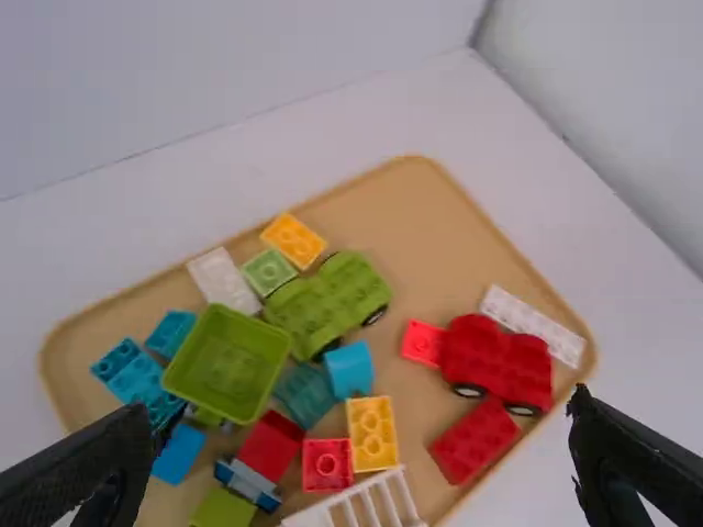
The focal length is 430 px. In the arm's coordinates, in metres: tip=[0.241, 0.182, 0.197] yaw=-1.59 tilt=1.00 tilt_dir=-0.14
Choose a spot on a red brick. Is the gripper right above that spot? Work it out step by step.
Red brick: pixel (326, 464)
Where the gripper would land: (297, 487)
Gap right in the image ~ 0.017 m
Gap up in the image ~ 0.012 m
Image right, in the arm's axes = (cos(yaw), sin(yaw)) = (cos(-1.59), sin(-1.59)) = (-0.019, -1.000)
Image up, in the arm's axes = (-sin(yaw), cos(yaw)) = (1.000, -0.019)
Move = gap right * image right + gap up * image up = 0.017 * (-0.019, -1.000) + 0.012 * (1.000, -0.019) = (0.012, -0.017) m
Target = tip + move = (0.241, 0.182) + (0.012, -0.017) = (0.253, 0.165) m
Length of the move = sqrt(0.012**2 + (-0.017)**2) = 0.021 m
Lined up (within 0.02 m)? 0.021 >= 0.02, so no
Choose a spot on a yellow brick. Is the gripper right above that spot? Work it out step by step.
Yellow brick: pixel (372, 434)
Where the gripper would land: (297, 487)
Gap right in the image ~ 0.048 m
Gap up in the image ~ 0.033 m
Image right, in the arm's axes = (cos(yaw), sin(yaw)) = (cos(-1.59), sin(-1.59)) = (-0.019, -1.000)
Image up, in the arm's axes = (-sin(yaw), cos(yaw)) = (1.000, -0.019)
Move = gap right * image right + gap up * image up = 0.048 * (-0.019, -1.000) + 0.033 * (1.000, -0.019) = (0.032, -0.049) m
Target = tip + move = (0.241, 0.182) + (0.032, -0.049) = (0.273, 0.133) m
Length of the move = sqrt(0.032**2 + (-0.049)**2) = 0.059 m
Lined up (within 0.02 m)? 0.059 >= 0.02, so no
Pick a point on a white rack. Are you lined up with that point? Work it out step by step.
White rack: pixel (356, 507)
Where the gripper would land: (297, 487)
Gap right in the image ~ 0.038 m
Gap up in the image ~ -0.012 m
Image right, in the arm's axes = (cos(yaw), sin(yaw)) = (cos(-1.59), sin(-1.59)) = (-0.019, -1.000)
Image up, in the arm's axes = (-sin(yaw), cos(yaw)) = (1.000, -0.019)
Move = gap right * image right + gap up * image up = 0.038 * (-0.019, -1.000) + (-0.012) * (1.000, -0.019) = (-0.013, -0.038) m
Target = tip + move = (0.241, 0.182) + (-0.013, -0.038) = (0.228, 0.144) m
Length of the move = sqrt((-0.013)**2 + (-0.038)**2) = 0.040 m
Lined up (within 0.02 m)? 0.040 >= 0.02, so no
